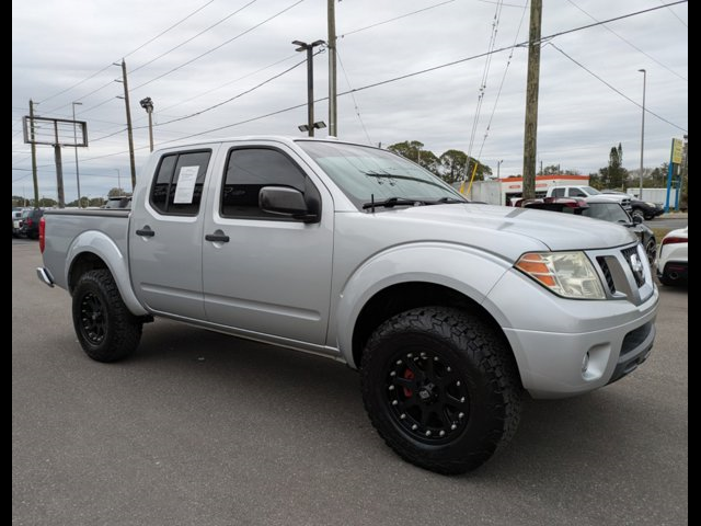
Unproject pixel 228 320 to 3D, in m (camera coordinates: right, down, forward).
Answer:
(-0.88, 0.41, 3.96)

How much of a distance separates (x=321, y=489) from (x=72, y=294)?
3.57m

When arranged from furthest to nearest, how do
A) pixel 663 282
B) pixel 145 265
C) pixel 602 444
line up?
1. pixel 663 282
2. pixel 145 265
3. pixel 602 444

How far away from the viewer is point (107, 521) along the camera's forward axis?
252 centimetres

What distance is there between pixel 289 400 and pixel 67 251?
111 inches

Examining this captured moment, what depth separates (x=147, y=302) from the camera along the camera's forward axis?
4.55 m

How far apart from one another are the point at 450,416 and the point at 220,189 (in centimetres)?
230

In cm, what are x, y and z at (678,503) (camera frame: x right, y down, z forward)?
(158, 115, 264)

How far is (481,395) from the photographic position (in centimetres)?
270

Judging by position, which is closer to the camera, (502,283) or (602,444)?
(502,283)

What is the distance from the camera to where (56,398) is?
4.09 m

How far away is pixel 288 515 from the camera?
255 cm

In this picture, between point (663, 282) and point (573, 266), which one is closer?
point (573, 266)

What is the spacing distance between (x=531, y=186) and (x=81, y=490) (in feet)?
39.9

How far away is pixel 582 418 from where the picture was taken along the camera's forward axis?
364 centimetres

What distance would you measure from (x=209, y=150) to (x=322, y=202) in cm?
132

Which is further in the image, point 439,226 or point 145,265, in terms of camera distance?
point 145,265

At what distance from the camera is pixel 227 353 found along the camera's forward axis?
5.27m

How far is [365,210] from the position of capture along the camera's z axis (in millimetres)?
3330

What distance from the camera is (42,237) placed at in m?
5.55

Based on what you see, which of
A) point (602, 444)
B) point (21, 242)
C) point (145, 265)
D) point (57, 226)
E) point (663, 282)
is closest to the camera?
point (602, 444)

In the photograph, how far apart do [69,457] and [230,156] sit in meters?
2.23

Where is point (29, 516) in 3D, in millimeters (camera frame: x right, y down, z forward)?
(-1498, 1182, 2562)
